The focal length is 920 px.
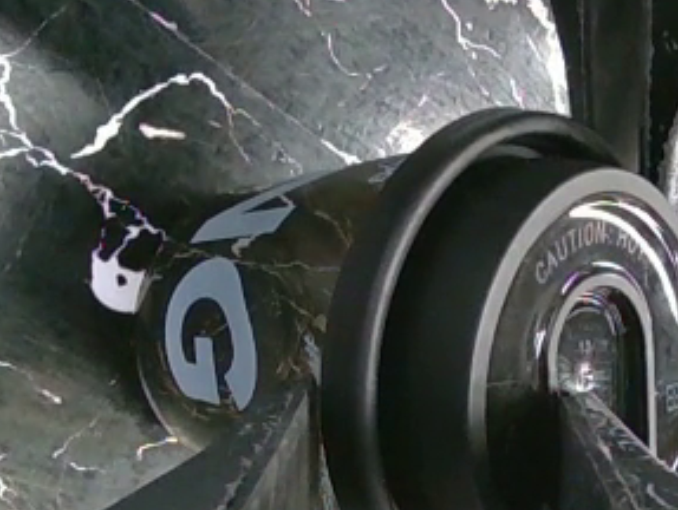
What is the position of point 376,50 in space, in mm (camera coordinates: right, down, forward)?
(11, -56, 258)

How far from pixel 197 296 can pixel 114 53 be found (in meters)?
0.06

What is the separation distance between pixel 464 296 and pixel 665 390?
53 millimetres

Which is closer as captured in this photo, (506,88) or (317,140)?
(317,140)

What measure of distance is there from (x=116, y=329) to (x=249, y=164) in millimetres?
52

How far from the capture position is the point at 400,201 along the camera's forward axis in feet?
0.45

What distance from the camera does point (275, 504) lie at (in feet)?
0.34

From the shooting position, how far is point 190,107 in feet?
0.72

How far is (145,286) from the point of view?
0.21 m

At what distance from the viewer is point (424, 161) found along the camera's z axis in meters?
0.14

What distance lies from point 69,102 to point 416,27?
0.355ft

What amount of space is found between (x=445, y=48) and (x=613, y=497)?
202mm

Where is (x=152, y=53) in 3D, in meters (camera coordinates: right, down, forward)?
(-0.041, -0.045, 0.213)

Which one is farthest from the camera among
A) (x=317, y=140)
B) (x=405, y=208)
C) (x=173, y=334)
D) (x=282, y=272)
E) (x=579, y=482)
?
(x=317, y=140)

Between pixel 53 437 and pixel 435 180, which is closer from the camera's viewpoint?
pixel 435 180

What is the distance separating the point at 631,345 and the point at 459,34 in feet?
0.49

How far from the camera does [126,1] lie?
209 millimetres

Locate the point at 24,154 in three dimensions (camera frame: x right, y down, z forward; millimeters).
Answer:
(-63, -20, 196)

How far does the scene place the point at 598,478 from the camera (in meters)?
0.10

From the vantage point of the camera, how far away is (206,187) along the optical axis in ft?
0.73

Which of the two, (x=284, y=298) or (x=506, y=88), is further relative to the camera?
(x=506, y=88)

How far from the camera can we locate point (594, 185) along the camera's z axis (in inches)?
5.58

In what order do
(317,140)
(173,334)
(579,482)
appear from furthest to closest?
(317,140) → (173,334) → (579,482)
